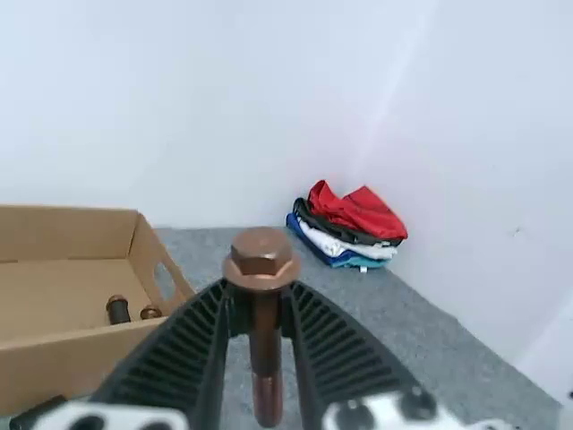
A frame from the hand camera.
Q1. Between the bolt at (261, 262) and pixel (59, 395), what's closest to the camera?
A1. The bolt at (261, 262), by the look of it.

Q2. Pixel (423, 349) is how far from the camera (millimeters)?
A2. It's roughly 575 mm from the lens.

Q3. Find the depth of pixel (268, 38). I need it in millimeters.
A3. Roughly 573 mm from the viewpoint.

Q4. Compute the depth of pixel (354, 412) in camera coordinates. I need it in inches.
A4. 2.8 in or so.

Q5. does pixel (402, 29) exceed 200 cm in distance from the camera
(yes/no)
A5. No

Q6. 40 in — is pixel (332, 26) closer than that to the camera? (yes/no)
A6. Yes

